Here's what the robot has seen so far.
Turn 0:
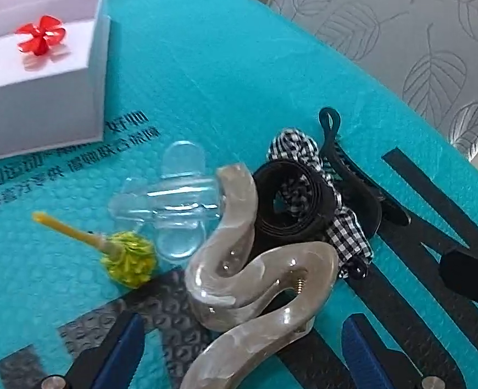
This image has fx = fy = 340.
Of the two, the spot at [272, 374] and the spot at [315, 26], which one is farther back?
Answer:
spot at [315, 26]
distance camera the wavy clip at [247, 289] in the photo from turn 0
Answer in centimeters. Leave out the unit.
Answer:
12.7
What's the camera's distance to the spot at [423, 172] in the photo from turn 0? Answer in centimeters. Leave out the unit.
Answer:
24.4
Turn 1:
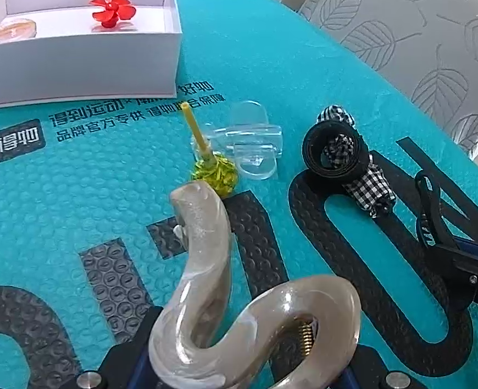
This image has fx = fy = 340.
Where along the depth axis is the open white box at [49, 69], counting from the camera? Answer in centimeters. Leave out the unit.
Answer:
21.0
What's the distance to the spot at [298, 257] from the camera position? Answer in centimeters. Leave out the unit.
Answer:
18.9
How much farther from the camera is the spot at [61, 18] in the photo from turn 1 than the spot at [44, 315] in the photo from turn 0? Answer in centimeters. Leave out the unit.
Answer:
18.9
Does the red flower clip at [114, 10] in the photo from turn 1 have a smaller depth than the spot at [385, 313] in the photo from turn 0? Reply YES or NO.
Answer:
NO
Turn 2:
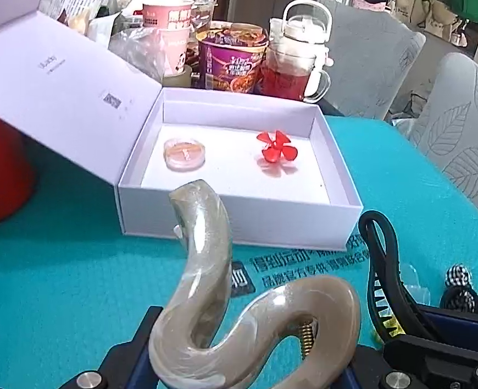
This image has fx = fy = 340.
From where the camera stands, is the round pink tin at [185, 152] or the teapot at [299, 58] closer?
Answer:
round pink tin
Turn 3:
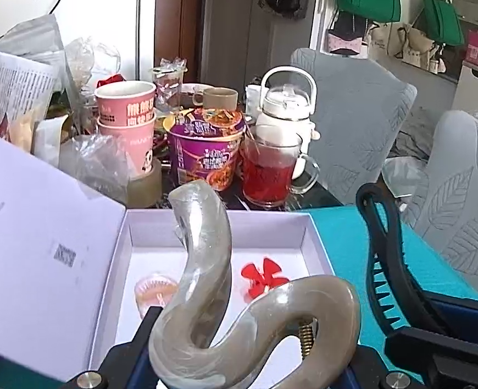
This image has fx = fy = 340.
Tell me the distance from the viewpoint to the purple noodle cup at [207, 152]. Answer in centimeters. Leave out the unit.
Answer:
50.3
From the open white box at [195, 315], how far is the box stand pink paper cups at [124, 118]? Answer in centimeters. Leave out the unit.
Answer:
38.4
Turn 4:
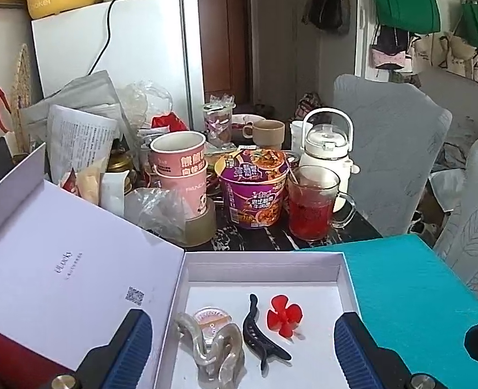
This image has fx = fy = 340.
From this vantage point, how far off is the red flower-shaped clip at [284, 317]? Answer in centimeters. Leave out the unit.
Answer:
39.1
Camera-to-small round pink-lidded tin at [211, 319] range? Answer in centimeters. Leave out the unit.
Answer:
40.3
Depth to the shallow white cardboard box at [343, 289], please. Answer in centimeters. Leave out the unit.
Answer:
42.7
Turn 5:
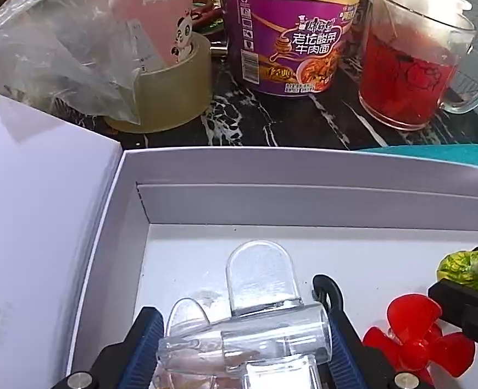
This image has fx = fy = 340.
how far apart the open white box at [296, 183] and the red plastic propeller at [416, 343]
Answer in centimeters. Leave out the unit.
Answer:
9.2
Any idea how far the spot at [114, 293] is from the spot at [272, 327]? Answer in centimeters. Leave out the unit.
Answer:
6.9
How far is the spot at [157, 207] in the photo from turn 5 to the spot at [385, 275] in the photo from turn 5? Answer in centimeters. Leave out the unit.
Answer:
12.7
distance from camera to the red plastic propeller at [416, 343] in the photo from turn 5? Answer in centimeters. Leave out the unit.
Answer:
11.5
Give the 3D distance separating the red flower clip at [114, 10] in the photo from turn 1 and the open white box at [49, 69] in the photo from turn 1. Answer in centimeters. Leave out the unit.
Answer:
13.7
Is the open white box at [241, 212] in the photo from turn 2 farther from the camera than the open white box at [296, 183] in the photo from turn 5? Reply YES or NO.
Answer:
YES
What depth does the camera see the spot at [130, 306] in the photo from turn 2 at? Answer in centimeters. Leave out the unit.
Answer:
24.9
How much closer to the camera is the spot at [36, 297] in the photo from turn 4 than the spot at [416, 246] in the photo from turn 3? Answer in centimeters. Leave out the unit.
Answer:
16.5
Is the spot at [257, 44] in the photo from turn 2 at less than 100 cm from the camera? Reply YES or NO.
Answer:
YES
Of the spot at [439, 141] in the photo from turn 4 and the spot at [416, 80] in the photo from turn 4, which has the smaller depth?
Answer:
spot at [439, 141] in the photo from turn 4
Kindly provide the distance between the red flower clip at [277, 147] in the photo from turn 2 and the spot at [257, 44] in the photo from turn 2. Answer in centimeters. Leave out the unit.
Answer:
26.0
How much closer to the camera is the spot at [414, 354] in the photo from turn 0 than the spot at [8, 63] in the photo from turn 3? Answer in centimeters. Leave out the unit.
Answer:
25.1
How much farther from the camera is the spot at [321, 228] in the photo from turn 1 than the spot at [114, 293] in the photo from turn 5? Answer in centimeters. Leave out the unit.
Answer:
7.9
